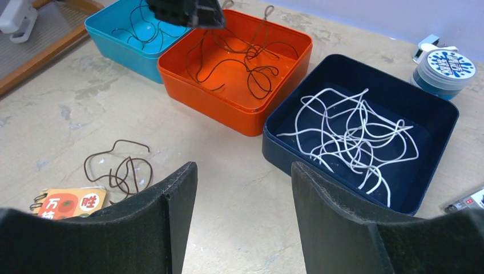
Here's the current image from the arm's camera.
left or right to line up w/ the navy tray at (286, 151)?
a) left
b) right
b
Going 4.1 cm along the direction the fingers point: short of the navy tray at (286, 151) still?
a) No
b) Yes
b
